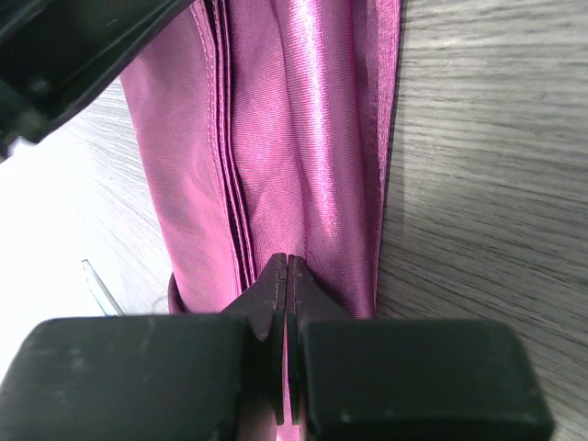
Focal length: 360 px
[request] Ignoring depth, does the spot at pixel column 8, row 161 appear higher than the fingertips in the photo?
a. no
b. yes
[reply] b
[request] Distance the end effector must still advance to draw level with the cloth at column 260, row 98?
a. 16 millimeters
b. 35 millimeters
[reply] b
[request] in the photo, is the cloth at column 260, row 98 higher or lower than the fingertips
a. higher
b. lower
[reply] a
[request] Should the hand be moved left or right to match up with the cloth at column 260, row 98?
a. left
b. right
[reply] a
